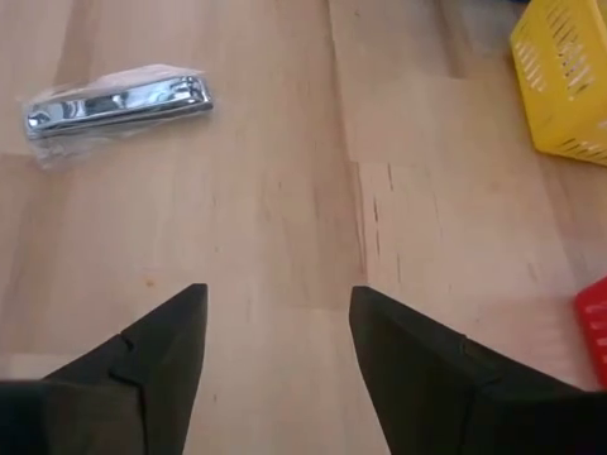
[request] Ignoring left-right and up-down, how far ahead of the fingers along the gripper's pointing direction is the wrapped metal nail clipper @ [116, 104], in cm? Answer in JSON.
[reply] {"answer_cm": 8.7}
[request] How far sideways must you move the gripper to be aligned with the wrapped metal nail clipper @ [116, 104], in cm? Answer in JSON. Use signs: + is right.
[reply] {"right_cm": -6.7}
